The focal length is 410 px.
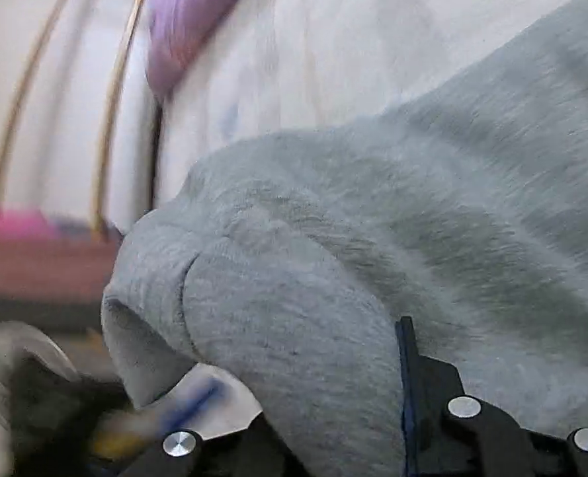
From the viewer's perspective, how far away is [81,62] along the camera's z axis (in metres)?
2.000

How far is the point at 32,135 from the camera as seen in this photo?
5.689 ft

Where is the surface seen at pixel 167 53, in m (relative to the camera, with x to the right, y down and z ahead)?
(-0.308, -0.416, 0.843)

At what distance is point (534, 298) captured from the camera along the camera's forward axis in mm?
126

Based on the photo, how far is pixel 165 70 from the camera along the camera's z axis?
0.877 meters

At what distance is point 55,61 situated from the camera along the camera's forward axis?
1.894m

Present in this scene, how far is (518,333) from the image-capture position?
0.127m

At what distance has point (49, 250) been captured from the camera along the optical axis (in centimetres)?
147.8

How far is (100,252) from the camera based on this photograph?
1580 millimetres

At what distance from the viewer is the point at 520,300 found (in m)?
0.128

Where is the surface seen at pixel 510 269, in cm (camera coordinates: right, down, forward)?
(7.6, 1.1, 12.9)
